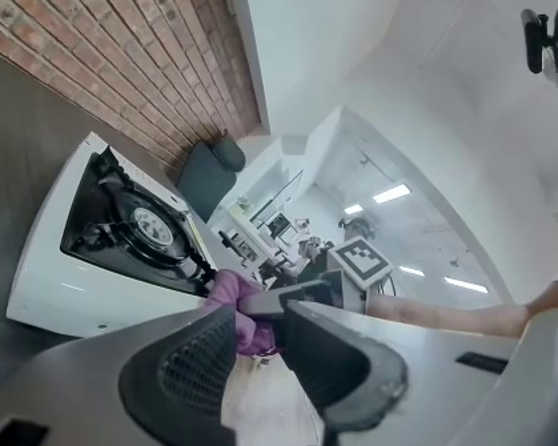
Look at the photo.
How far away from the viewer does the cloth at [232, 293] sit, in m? 0.228 m
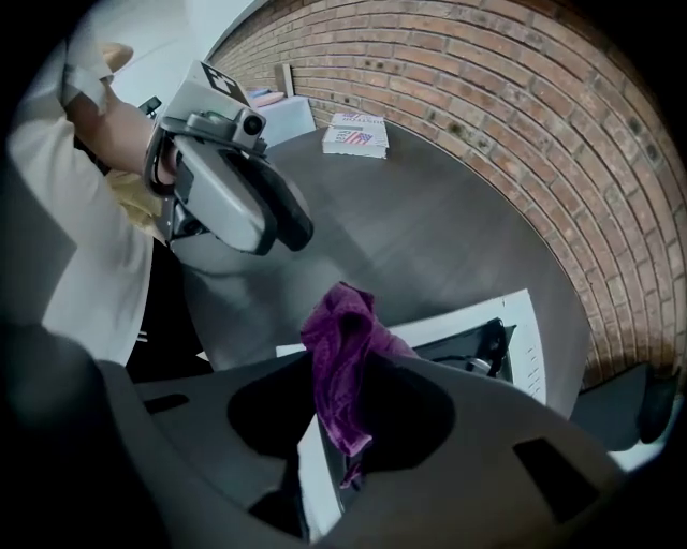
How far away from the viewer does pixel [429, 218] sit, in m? 0.297 m
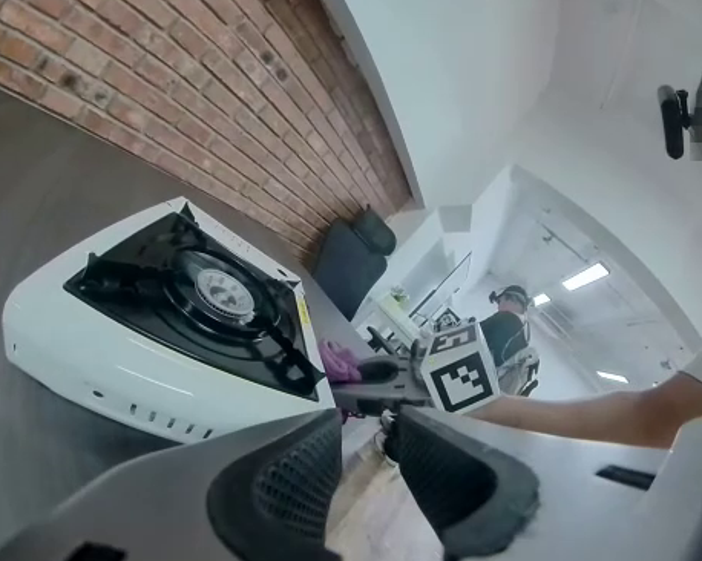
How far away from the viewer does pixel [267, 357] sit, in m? 0.199 m
